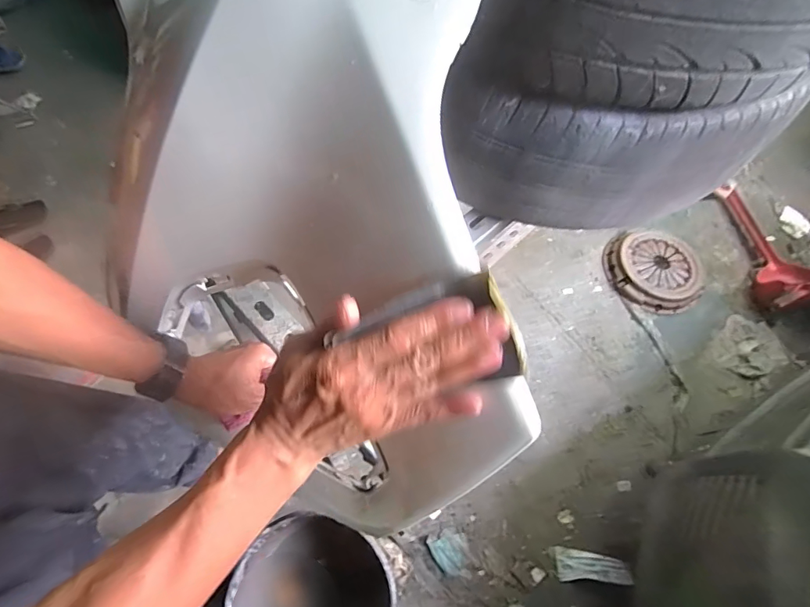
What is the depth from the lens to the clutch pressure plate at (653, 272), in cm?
141.5
